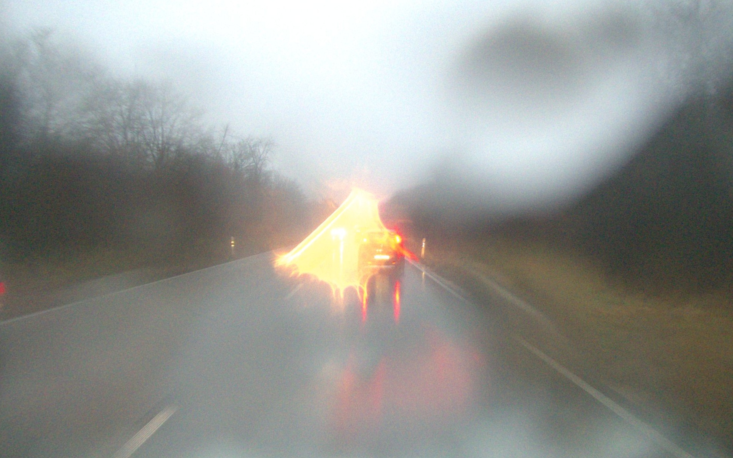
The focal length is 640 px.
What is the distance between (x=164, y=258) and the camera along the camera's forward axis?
28.0 metres

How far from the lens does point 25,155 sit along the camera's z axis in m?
20.7

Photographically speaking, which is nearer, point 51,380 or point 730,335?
point 51,380

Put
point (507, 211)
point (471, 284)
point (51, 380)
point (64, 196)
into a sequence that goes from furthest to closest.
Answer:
point (507, 211), point (64, 196), point (471, 284), point (51, 380)

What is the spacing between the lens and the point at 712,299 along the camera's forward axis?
1296 centimetres

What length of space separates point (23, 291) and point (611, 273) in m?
16.5

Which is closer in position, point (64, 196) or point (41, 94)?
point (64, 196)

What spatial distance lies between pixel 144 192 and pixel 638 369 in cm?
2846

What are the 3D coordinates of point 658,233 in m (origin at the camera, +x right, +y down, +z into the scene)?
(7.54, 0.11, 16.38)

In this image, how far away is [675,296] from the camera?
563 inches

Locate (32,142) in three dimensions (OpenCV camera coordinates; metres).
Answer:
(-10.45, -2.57, 20.19)

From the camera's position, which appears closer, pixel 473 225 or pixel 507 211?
pixel 507 211

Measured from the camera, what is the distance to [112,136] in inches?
1023

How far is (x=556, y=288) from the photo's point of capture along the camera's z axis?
17.8 meters

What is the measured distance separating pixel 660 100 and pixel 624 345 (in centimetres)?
1172

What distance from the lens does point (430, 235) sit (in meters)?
31.5

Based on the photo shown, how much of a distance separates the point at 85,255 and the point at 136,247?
5.96m

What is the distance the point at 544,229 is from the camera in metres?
27.4

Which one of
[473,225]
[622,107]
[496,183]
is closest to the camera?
[622,107]

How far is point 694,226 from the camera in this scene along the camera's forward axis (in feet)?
52.8

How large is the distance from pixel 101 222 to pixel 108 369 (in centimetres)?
1797

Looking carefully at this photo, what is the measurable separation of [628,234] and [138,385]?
47.4 feet

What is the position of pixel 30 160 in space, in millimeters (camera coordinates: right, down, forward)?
(-10787, -2093, 20730)
